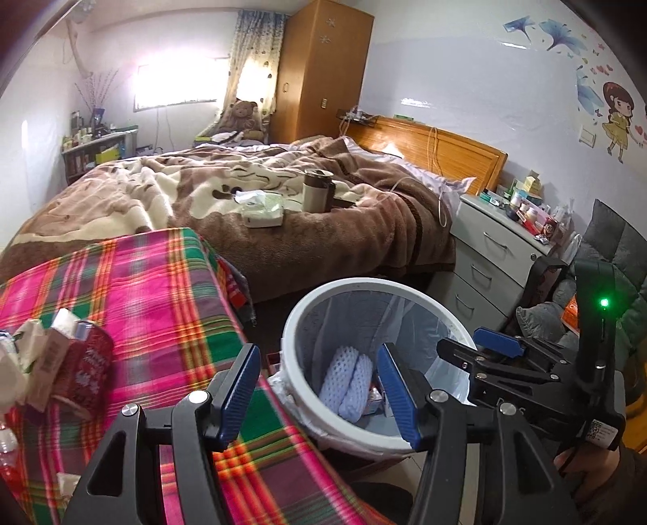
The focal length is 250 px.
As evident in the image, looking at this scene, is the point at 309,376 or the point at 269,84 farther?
the point at 269,84

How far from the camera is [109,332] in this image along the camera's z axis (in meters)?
0.200

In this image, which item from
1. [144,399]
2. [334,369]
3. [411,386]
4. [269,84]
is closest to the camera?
[411,386]

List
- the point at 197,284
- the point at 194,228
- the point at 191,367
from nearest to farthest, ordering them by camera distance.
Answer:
the point at 191,367, the point at 197,284, the point at 194,228

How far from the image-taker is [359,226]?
0.678 meters

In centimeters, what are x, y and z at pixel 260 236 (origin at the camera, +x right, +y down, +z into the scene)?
(-14.2, -11.3, 56.3)

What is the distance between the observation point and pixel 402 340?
373 millimetres

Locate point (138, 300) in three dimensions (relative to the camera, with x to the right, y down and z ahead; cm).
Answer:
(-22.3, 1.9, 24.5)

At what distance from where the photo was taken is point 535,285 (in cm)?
51.9

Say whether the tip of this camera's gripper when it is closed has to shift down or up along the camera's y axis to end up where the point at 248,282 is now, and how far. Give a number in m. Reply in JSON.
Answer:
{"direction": "up", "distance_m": 0.039}

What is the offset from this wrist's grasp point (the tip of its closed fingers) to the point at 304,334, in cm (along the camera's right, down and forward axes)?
(-2.0, 2.7, 17.6)

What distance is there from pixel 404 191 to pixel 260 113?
1985mm

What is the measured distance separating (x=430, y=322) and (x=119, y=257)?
0.489 m

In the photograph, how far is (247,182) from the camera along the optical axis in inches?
29.09

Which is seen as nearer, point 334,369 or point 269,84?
point 334,369

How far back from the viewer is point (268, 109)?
1.999 metres

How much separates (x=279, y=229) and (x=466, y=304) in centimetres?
75.2

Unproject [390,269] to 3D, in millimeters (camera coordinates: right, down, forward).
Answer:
(225, -50, 791)

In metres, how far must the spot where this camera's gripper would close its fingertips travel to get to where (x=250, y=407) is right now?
0.105

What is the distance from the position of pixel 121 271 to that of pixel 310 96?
1.952 m

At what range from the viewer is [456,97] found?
3.288 feet

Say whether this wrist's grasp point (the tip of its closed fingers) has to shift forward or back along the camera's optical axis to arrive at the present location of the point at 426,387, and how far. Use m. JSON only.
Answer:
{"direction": "back", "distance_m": 0.053}

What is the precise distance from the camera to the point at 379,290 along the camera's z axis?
351 mm

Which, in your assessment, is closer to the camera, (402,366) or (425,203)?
(402,366)

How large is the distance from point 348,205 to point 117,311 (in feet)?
2.320

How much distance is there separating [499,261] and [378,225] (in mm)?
452

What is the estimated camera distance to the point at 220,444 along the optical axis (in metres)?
0.060
